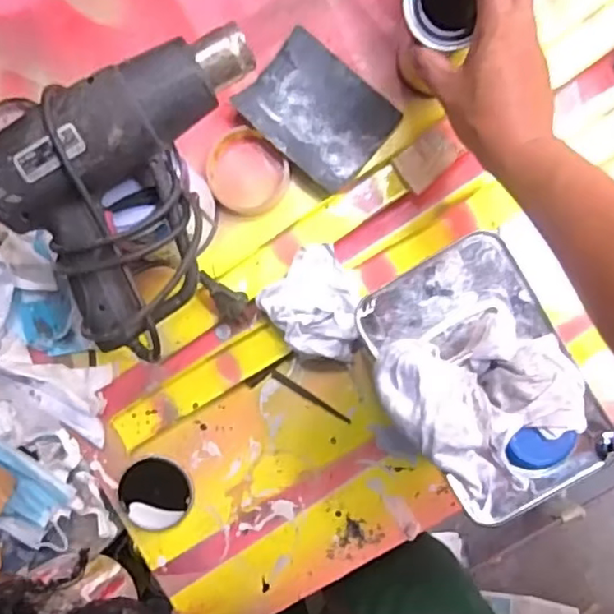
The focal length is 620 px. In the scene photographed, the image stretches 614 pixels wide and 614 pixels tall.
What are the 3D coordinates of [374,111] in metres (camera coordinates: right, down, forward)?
(0.068, -0.187, 0.650)

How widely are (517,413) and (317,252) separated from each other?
0.29 meters

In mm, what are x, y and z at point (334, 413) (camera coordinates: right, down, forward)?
(29, 113, 626)

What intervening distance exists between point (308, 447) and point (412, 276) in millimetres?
297

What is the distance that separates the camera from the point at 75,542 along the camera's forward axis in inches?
25.93

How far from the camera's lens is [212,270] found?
2.147 ft

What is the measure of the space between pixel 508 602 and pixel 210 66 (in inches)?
45.21

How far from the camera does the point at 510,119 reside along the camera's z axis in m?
0.47

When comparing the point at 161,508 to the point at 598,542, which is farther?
the point at 598,542

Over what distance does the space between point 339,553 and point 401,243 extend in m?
0.32

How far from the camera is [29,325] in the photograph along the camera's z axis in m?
0.66

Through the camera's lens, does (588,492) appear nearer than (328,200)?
No

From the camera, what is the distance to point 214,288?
2.019ft

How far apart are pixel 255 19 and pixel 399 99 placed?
0.547 feet

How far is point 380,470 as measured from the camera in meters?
0.61

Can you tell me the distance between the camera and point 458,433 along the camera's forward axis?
351 mm

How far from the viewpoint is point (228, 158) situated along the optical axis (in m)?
0.66

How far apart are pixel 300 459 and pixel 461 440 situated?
0.30 m

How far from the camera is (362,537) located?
61.1 centimetres

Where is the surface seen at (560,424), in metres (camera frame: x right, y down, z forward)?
(0.149, 0.071, 0.353)
